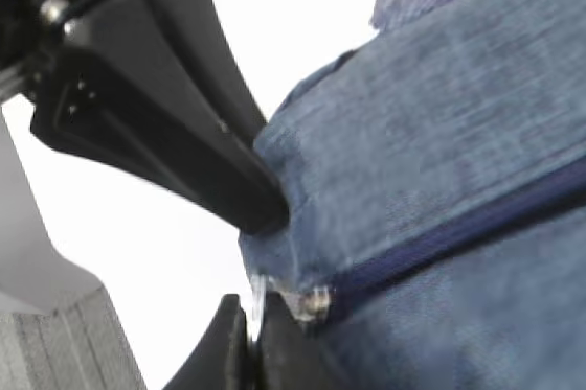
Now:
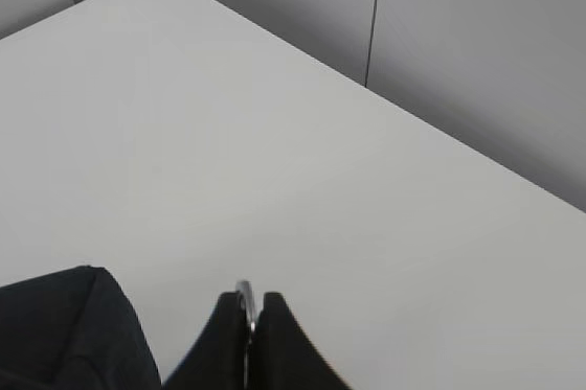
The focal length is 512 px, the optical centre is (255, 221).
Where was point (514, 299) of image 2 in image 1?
out of view
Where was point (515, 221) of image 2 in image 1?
out of view
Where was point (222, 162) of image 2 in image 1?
out of view
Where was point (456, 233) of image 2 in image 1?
out of view
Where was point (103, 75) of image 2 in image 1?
out of view
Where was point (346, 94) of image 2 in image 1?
out of view
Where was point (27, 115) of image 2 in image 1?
out of view
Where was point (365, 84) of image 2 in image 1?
out of view
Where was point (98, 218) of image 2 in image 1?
out of view
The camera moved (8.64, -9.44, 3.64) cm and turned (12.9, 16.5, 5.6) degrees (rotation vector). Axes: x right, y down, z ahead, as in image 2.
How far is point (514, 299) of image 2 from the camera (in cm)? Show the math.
Match in image 1: out of view, so can't triangulate
Estimated depth ~ 34.3 cm
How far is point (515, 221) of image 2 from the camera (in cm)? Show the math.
Match in image 1: out of view, so can't triangulate
Estimated depth ~ 38.2 cm
